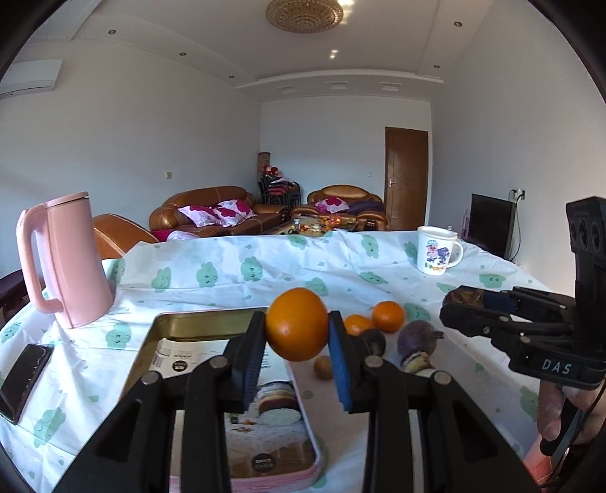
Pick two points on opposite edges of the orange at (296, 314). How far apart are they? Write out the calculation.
Real span ~ 3.8 cm
Edges: (296, 287), (296, 361)
Apparent span = 361 - 287 = 74 px
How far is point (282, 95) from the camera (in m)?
3.884
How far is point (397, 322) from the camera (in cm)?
28.0
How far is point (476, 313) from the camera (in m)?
0.113
